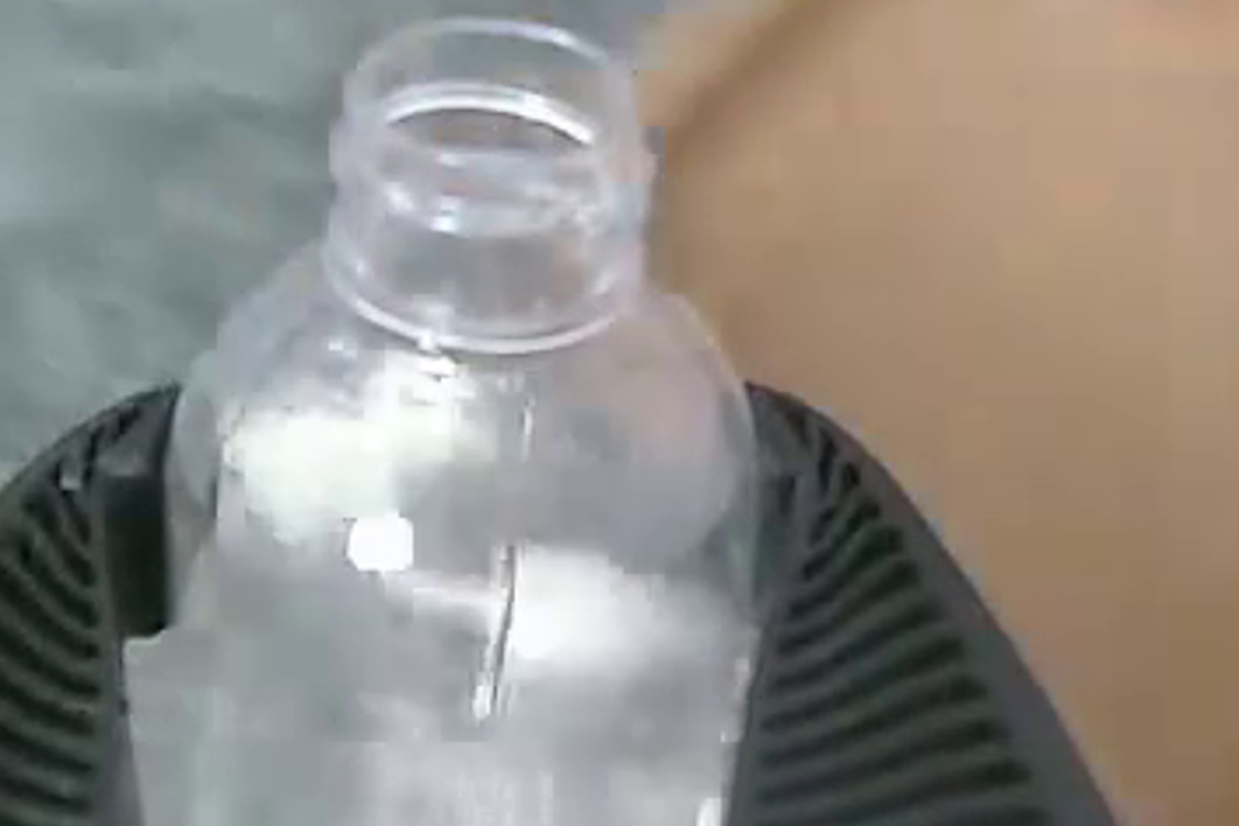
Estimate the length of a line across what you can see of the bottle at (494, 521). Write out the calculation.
True size: about 4.6 cm
Endpoints: (173, 521), (754, 521)
Size in pixels = 754 - 173 = 581 px
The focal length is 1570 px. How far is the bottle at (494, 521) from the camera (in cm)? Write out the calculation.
Depth = focal length * true size / size in pixels = 1570 * 4.6 / 581 = 12.4 cm
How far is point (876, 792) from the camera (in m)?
0.090
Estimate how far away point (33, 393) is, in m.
0.242
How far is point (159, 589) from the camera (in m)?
0.122
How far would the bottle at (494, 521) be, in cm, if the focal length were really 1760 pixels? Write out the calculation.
Depth = focal length * true size / size in pixels = 1760 * 4.6 / 581 = 13.9 cm
